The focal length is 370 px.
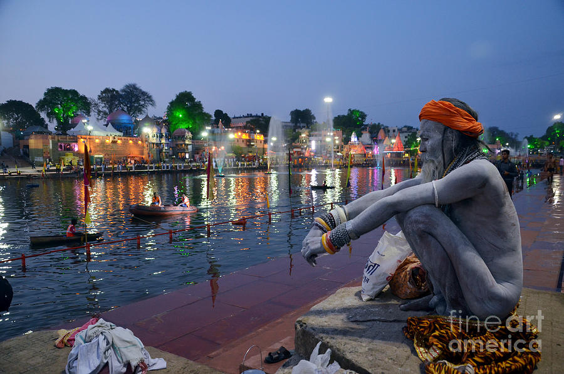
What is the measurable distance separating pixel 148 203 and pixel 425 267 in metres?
29.8

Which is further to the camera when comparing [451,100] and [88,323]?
[88,323]

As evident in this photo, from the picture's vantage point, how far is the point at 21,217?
77.5 ft

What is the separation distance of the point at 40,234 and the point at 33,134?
57.5 metres

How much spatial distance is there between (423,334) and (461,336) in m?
0.26

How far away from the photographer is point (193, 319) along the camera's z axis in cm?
570

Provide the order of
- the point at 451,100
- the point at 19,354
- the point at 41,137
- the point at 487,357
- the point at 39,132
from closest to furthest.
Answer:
the point at 487,357 → the point at 451,100 → the point at 19,354 → the point at 41,137 → the point at 39,132

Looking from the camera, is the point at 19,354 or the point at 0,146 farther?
the point at 0,146

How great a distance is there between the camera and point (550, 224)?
32.9 feet

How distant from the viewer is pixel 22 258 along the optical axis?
406 inches

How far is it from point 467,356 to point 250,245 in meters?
12.2

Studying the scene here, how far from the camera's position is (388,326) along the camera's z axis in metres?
3.27

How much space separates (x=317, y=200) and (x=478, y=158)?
2792 centimetres

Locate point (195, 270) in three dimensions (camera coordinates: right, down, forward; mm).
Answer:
(-2698, 2600, 11438)

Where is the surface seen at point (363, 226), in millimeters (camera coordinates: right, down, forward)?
(639, 311, 2875)

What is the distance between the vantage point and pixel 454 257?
274 cm

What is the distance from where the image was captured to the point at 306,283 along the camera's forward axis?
22.5ft

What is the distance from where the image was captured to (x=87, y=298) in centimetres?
966

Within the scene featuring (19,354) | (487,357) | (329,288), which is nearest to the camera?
(487,357)

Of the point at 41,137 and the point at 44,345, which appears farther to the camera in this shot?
the point at 41,137

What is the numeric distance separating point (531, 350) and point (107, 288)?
10260mm

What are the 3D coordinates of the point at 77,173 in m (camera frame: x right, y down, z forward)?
(-30.48, -2.01, 54.81)

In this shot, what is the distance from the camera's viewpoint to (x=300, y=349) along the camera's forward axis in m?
3.36
